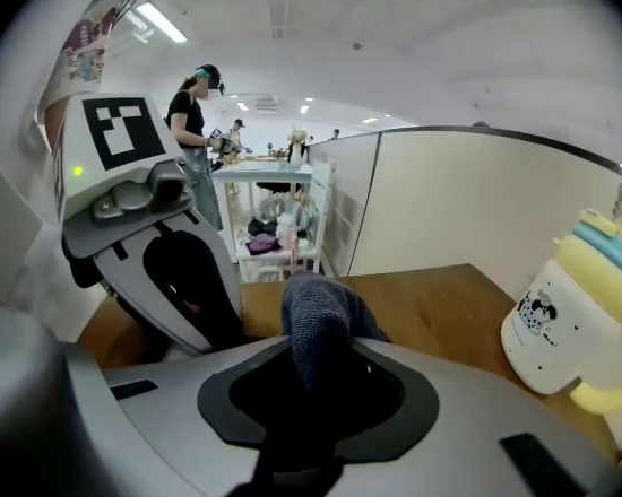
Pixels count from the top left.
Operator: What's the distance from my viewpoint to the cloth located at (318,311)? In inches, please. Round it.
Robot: 4 in
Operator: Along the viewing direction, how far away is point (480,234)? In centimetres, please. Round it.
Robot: 24 cm
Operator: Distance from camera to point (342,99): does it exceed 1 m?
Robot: Yep
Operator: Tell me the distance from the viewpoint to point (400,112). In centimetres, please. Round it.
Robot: 314 cm
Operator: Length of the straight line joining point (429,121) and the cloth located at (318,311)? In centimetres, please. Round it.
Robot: 520 cm
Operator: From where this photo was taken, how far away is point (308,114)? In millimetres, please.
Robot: 3791 mm
